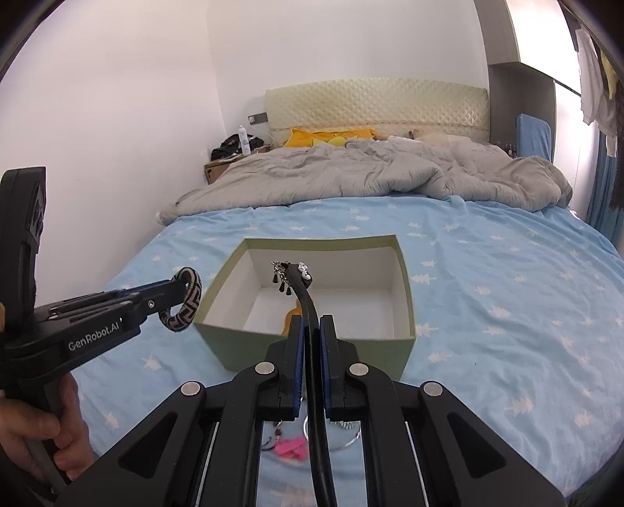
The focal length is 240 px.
[INFO] estimated depth of the open green box @ [380, 354]: 21 centimetres.
[INFO] the spot at [350, 109] distance from lens: 145 centimetres.
[INFO] the thin black headband @ [308, 312]–the open green box @ [380, 354] distance: 13 centimetres.
[INFO] the spot at [249, 144] depth (from camera): 151 centimetres.
[INFO] the thin black headband @ [308, 312] z-depth: 13 centimetres.
[INFO] range to the spot at [465, 130]: 130 centimetres.
